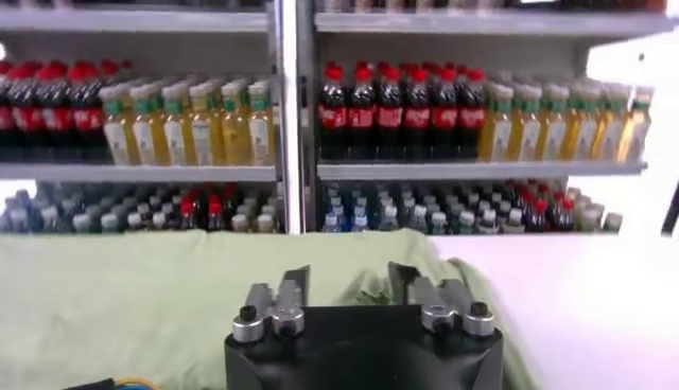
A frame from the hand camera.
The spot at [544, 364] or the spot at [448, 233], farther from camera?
The spot at [448, 233]

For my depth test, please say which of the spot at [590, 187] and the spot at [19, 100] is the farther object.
The spot at [590, 187]

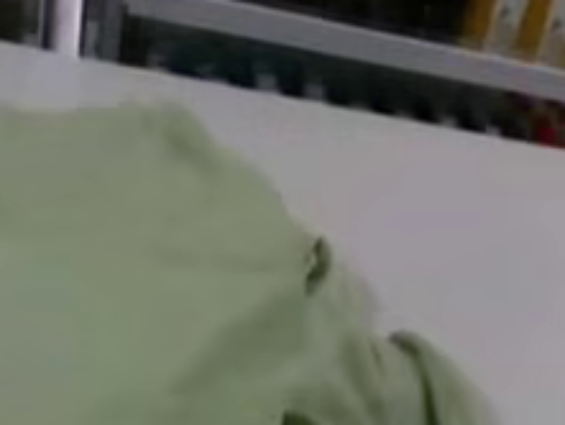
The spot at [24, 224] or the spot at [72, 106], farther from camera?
The spot at [72, 106]

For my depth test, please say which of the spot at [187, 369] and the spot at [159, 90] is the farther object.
The spot at [159, 90]

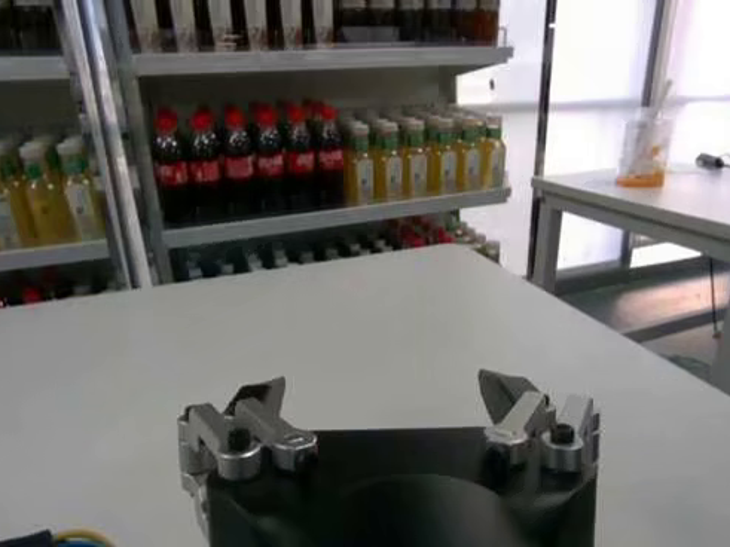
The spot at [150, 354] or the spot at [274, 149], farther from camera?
The spot at [274, 149]

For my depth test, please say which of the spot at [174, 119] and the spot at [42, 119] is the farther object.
The spot at [42, 119]

